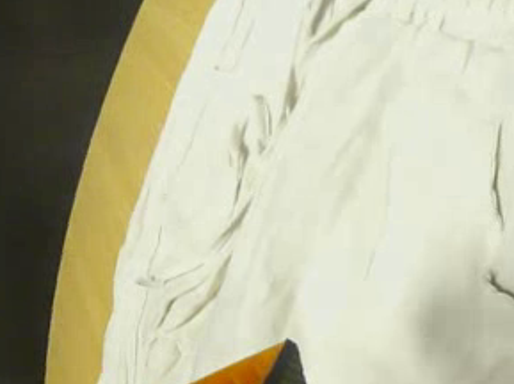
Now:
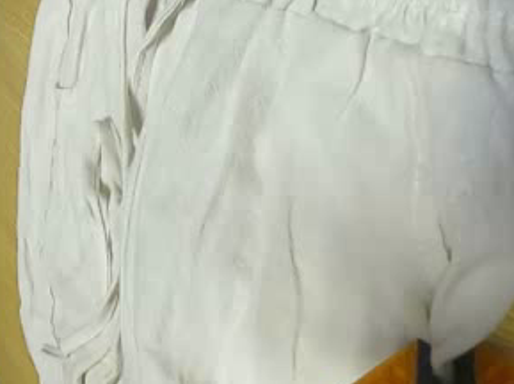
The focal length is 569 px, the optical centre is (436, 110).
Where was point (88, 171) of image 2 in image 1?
[234, 134]
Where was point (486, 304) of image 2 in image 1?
[507, 244]
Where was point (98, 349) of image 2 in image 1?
[196, 278]
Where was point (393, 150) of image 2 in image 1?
[470, 134]
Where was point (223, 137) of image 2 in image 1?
[354, 117]
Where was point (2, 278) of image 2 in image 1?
[103, 223]
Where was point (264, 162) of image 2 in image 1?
[380, 136]
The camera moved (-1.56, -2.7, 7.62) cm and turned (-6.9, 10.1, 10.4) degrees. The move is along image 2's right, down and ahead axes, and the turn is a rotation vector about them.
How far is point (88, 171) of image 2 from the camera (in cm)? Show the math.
In image 1: (234, 134)
Lens distortion: too large to triangulate
Estimated depth ≈ 24.2 cm
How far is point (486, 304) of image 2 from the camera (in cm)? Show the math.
In image 1: (507, 244)
Lens distortion: too large to triangulate
Estimated depth ≈ 13.7 cm
